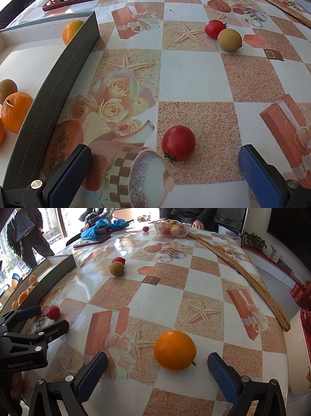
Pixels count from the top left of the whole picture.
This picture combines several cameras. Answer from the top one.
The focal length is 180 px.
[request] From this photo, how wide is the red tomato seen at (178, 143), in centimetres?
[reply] About 2.2 centimetres
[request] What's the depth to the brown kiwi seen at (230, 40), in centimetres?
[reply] About 16.7 centimetres
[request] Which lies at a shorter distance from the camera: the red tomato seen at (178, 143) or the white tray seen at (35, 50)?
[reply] The red tomato
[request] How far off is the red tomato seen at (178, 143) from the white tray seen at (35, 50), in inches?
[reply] About 8.9 inches
